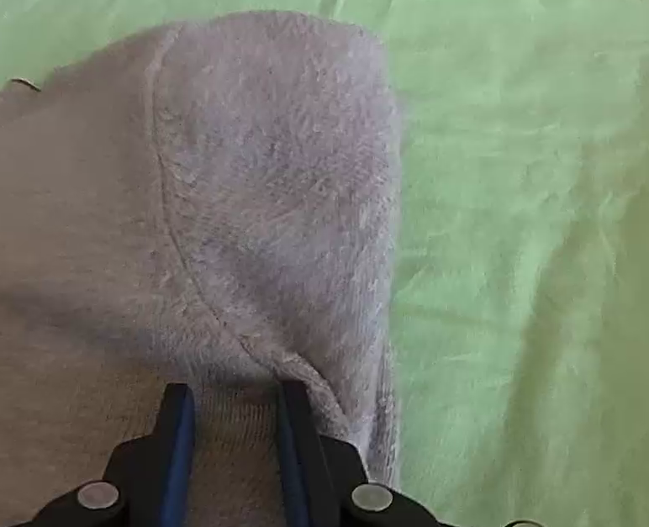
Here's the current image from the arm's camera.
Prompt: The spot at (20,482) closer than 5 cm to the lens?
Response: No

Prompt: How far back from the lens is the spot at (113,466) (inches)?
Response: 3.3 in

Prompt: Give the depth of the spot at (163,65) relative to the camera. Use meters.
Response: 0.170 m

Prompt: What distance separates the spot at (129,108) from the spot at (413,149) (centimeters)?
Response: 10.4 cm

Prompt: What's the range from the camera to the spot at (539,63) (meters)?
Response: 0.190 m

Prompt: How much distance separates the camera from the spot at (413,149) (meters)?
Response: 0.187 m

